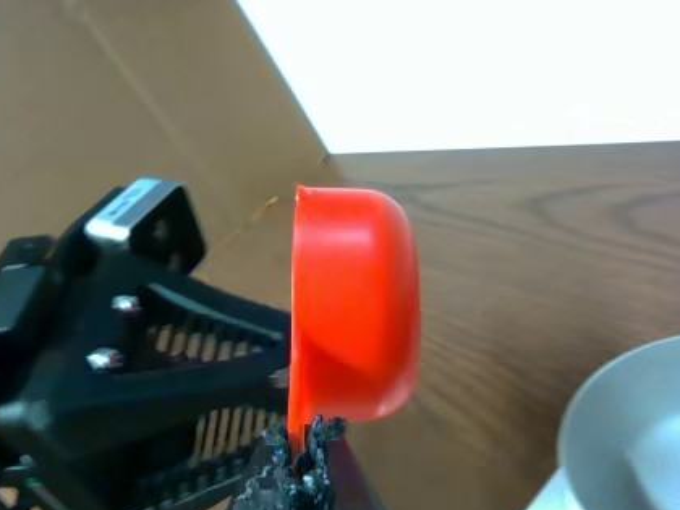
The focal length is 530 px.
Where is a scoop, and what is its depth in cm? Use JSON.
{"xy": [353, 248], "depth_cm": 11.0}
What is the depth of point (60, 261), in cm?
16.3
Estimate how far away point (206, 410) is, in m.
0.14
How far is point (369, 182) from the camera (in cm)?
79.3
